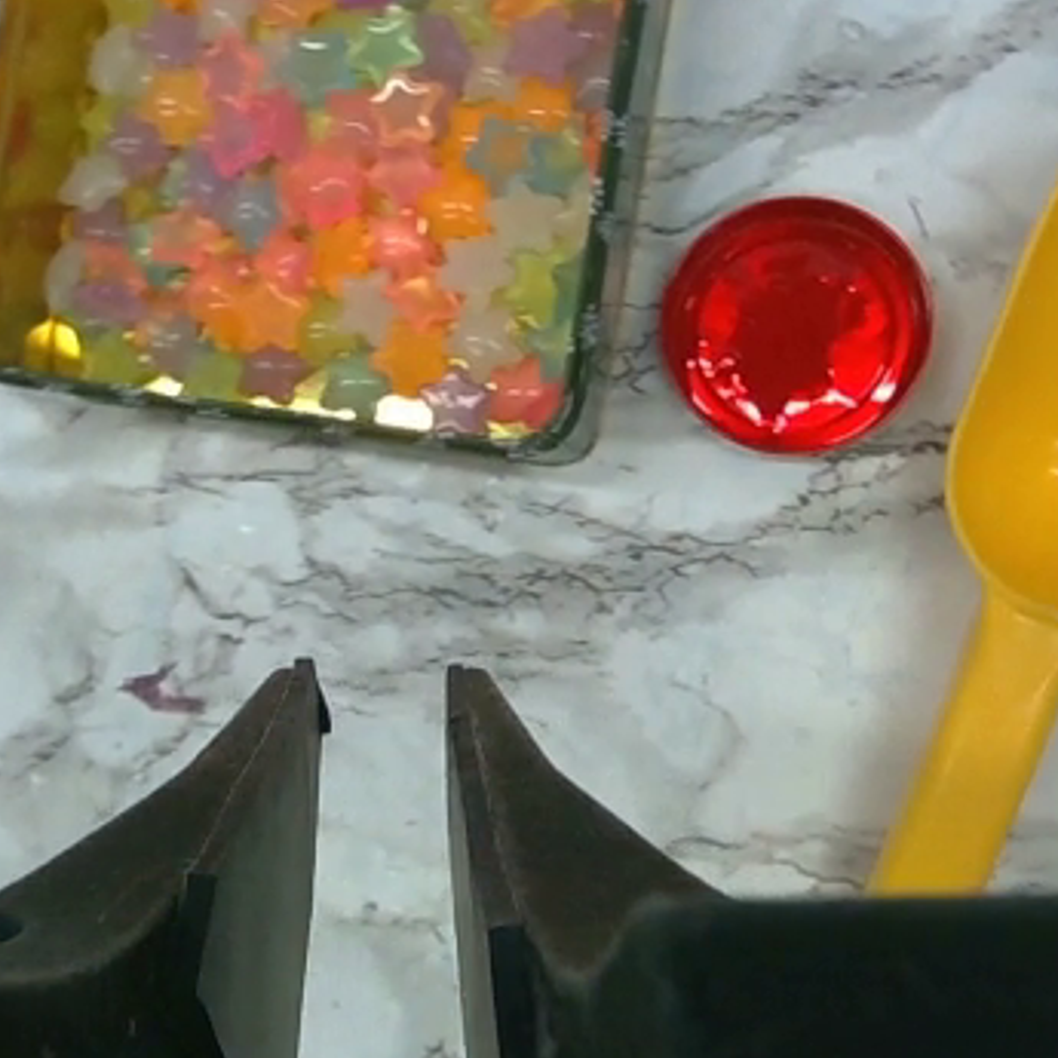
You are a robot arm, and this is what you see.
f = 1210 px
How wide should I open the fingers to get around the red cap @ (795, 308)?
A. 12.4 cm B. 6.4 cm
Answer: B.
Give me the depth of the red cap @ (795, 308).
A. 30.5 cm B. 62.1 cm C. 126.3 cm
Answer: A.
